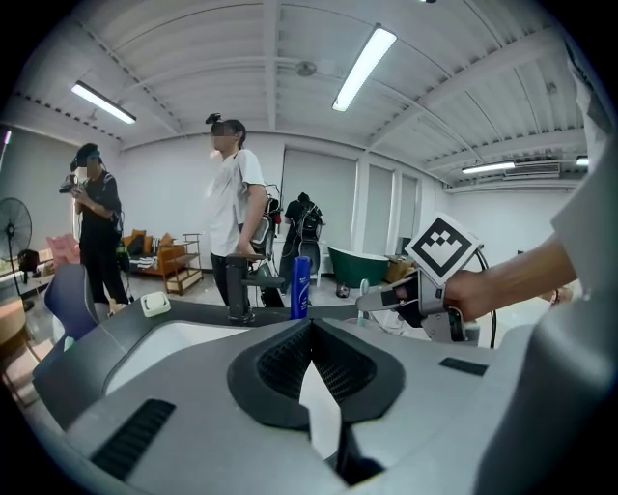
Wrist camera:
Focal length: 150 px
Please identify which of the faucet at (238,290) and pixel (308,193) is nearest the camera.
the faucet at (238,290)
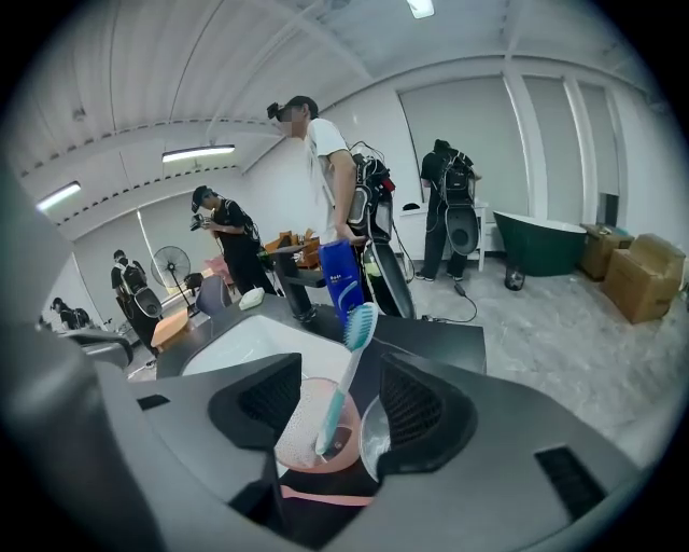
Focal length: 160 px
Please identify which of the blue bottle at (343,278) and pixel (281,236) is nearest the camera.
the blue bottle at (343,278)
